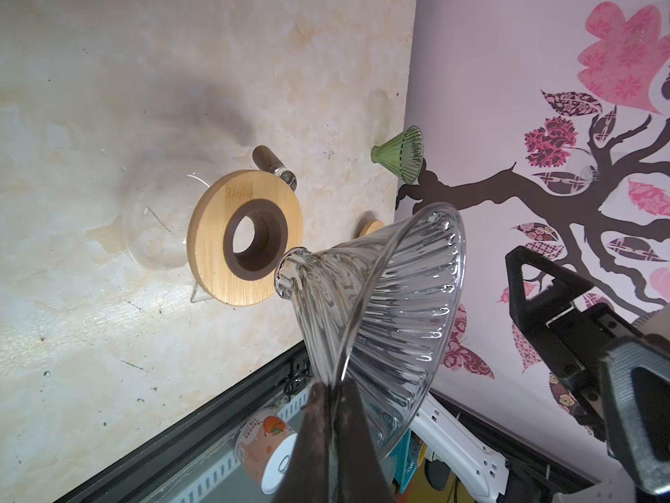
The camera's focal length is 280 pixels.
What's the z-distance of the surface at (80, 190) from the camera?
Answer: Somewhere near 21.9 centimetres.
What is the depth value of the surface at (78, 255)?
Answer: The surface at (78, 255) sits about 22.7 centimetres away.
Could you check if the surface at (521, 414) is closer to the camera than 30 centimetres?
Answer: No
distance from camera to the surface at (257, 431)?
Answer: Somewhere near 40.7 centimetres.
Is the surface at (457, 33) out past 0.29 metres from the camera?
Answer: Yes
